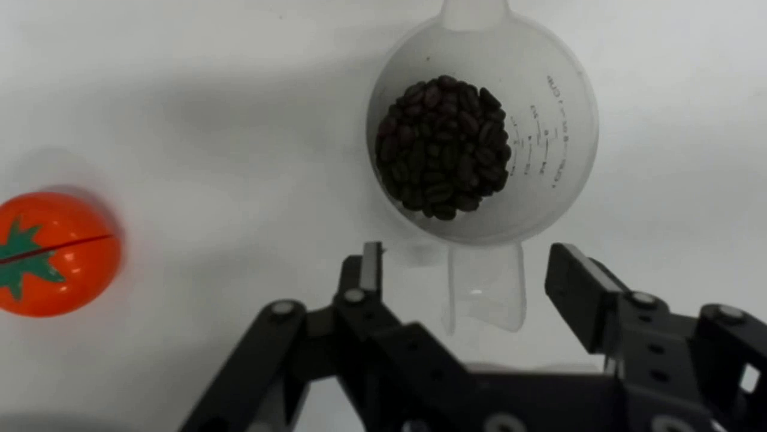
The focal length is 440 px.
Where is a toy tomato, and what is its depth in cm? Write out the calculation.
Pixel: (66, 258)
Endpoints: (61, 193), (61, 314)
Apparent size = 314 - 193 = 121 px
Real size ≈ 5.9 cm
Distance from the camera = focal length · real size / apparent size = 440 · 5.9 / 121 = 21.5 cm
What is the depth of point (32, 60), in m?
0.241
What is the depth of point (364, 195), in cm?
24.8
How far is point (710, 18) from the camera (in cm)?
25.0
